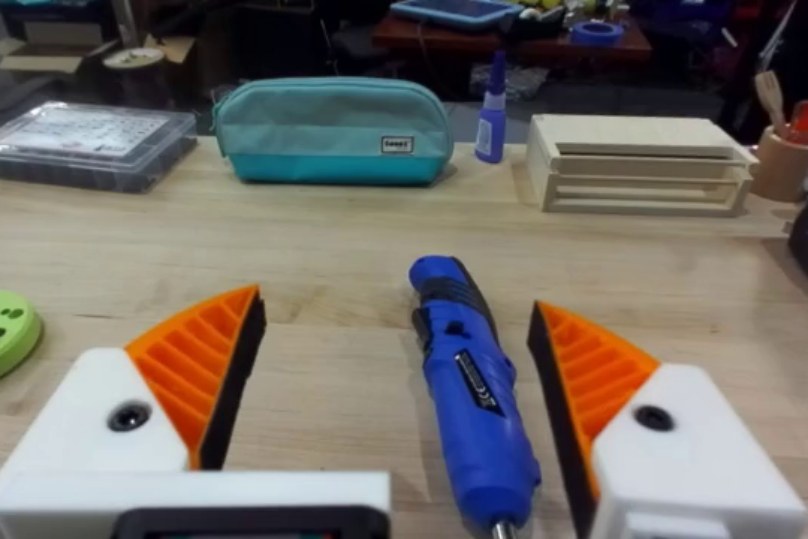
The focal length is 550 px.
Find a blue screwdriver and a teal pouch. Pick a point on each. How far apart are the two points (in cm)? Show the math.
Blue screwdriver: at (472, 381), depth ≈ 31.1 cm
Teal pouch: at (331, 134), depth ≈ 55.7 cm
Gap across the image ≈ 22.3 cm
Depth gap = 55.7 − 31.1 = 24.6 cm
Distance = √(gap across the image² + depth gap²) = √(22.3² + 24.6²) = 33.2 cm
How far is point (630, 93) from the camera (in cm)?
277.1
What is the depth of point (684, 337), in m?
0.396
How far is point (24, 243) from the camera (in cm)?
48.8
